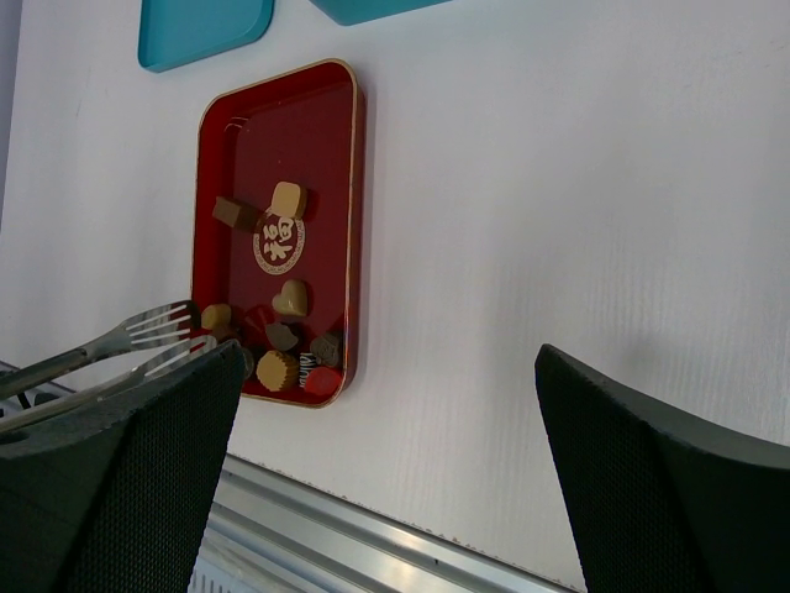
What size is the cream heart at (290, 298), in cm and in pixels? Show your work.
True span ≈ 2.4 cm
Edges: (288, 314), (293, 280)
Apparent span = √((293 - 288)² + (314 - 280)²) = 34 px
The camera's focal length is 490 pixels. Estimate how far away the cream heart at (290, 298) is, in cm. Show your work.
Distance = focal length × true span / apparent span = 490 × 2.4 / 34 = 34.6 cm
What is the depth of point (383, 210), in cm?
32.4
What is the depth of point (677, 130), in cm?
23.3
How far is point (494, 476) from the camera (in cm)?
27.4
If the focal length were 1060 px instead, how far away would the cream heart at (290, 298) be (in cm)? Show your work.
Distance = focal length × true span / apparent span = 1060 × 2.4 / 34 = 74.8 cm
